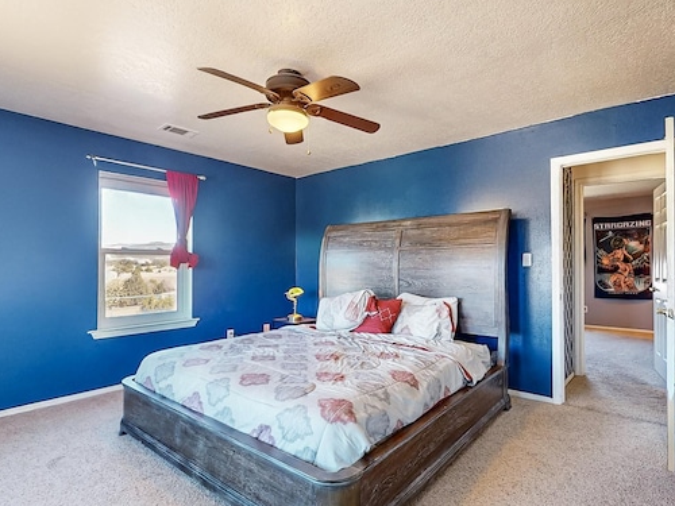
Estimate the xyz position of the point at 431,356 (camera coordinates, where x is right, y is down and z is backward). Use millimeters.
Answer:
(663, 744, -2828)

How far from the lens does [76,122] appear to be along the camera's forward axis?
3449 mm

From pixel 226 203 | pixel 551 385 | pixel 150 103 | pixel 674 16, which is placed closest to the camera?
pixel 674 16

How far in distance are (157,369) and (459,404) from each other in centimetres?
204

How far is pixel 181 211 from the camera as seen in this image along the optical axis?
4199 mm

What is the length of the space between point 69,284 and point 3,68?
183 cm

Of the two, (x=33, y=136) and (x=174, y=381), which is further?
(x=33, y=136)

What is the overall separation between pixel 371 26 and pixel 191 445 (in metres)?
2.54

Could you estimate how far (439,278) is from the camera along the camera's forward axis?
3952mm

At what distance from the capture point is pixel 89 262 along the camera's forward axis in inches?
143

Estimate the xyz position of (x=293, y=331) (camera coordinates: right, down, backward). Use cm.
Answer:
(-43, 76, -377)

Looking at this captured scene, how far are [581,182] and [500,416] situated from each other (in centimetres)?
288

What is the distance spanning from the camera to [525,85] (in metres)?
2.91

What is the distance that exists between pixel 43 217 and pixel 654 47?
4.64m

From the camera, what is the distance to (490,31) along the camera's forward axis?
2.22 m

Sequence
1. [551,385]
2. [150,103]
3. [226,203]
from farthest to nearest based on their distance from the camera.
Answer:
1. [226,203]
2. [551,385]
3. [150,103]

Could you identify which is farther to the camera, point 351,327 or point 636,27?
point 351,327

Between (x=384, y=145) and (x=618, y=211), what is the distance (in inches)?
223

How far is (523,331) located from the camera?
149 inches

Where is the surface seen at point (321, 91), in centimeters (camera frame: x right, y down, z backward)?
(-9, -93, -227)

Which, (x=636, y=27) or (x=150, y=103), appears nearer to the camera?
(x=636, y=27)

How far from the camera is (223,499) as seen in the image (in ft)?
6.58

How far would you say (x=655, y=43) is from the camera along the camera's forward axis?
240 centimetres
